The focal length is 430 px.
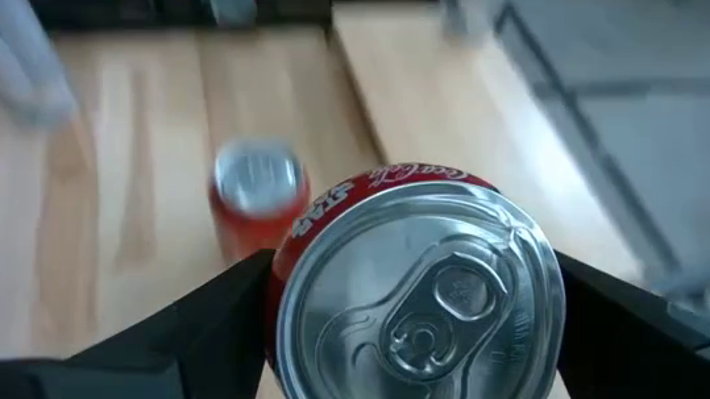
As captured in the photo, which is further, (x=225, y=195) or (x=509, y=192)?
(x=509, y=192)

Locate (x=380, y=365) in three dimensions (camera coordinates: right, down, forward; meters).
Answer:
(0.004, 0.029, 0.074)

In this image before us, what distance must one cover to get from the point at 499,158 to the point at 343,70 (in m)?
0.215

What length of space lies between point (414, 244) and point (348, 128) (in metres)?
0.400

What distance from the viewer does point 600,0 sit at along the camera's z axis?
237.9 cm

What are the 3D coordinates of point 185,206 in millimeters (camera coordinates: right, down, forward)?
(-150, 6, 386)

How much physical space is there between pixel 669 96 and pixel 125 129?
2398mm

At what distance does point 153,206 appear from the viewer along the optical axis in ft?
1.252

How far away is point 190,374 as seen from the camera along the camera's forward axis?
0.209 feet

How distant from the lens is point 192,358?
0.211 feet

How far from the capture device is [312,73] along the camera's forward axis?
0.501 m

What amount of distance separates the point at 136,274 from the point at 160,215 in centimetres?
5.5

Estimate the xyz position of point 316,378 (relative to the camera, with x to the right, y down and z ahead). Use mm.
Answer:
(-7, 31, 75)

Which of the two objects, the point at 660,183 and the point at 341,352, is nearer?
the point at 341,352

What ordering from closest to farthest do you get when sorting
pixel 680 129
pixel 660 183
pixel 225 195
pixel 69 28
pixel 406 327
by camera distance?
1. pixel 406 327
2. pixel 225 195
3. pixel 69 28
4. pixel 660 183
5. pixel 680 129

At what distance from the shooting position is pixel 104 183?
0.385 m

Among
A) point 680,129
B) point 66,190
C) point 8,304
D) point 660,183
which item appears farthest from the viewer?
point 680,129

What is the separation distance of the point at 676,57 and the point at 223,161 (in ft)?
8.969

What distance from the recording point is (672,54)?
220.2 centimetres

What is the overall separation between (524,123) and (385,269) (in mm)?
424

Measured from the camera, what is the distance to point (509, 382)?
0.075 meters

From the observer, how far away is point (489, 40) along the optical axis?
516 millimetres

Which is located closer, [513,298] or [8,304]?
[513,298]
